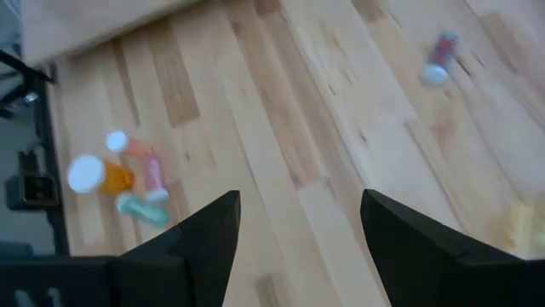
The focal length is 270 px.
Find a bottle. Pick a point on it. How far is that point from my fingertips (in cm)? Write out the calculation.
Where the fingertips would meet: at (301, 202), depth: about 10.9 cm
Bottle: at (94, 174), depth: about 31.8 cm
Ahead = object depth - fingertip depth = 31.8 - 10.9 = 20.9 cm
Right of the fingertips: about -22.2 cm
Down from the fingertips: about 0.4 cm
Straight-line distance = sqrt(ahead^2 + right^2 + down^2) = sqrt(20.9^2 + (-22.2)^2 + 0.4^2) = 30.5 cm
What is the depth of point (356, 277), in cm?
30.7
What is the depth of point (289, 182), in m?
0.345
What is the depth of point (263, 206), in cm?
34.3
